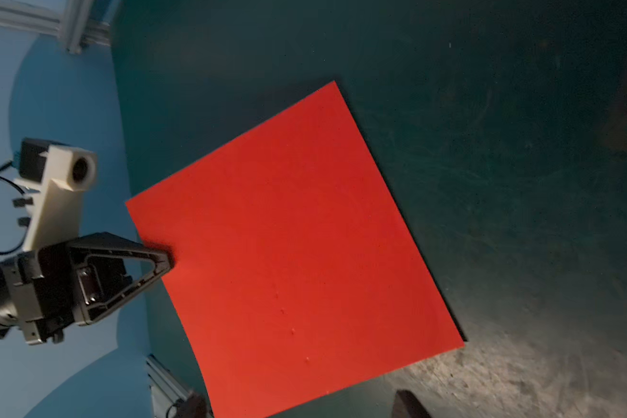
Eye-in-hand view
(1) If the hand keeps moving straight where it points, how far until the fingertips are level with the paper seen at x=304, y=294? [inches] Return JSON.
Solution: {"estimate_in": 5.4}
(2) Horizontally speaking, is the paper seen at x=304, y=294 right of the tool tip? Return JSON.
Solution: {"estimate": true}
